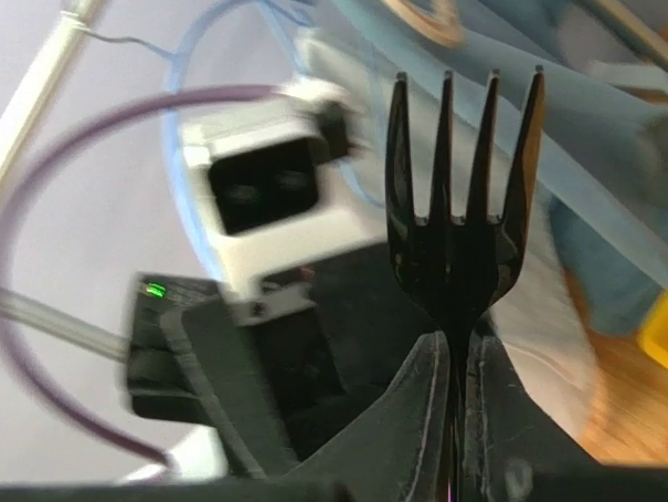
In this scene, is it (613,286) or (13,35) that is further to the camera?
(13,35)

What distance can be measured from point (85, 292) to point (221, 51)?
293 millimetres

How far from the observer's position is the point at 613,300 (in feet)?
2.243

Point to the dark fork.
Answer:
(463, 229)

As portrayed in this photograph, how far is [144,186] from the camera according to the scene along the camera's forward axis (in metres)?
0.807

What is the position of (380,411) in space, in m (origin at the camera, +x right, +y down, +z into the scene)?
(0.007, 0.023, 0.102)

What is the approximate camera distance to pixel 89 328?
618 millimetres

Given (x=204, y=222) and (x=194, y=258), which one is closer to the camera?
(x=204, y=222)

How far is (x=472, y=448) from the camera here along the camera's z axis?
0.288 feet

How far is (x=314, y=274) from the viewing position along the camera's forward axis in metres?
0.260

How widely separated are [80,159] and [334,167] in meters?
0.586

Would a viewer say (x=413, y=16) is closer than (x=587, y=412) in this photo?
Yes

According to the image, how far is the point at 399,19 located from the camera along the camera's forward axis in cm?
52.9

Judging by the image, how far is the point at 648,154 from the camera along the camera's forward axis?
0.558 metres

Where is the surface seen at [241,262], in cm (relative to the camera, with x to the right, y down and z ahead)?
(-3.1, 0.4, 26.2)

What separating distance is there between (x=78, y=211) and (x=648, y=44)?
626 mm

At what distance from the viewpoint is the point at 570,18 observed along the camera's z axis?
1009 mm

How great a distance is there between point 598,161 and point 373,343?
0.385m
